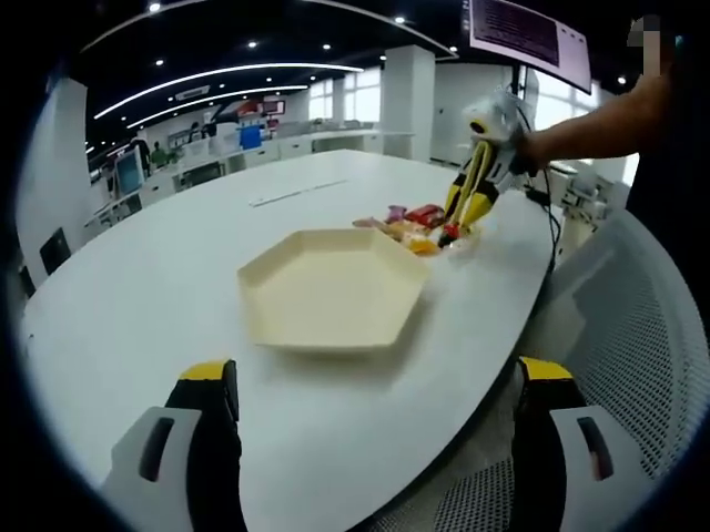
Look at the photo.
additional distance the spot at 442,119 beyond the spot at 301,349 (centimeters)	380
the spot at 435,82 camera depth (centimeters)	366
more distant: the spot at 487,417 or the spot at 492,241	spot at 492,241
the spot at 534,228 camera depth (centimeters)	44
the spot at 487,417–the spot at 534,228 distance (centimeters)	45
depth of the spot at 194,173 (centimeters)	230
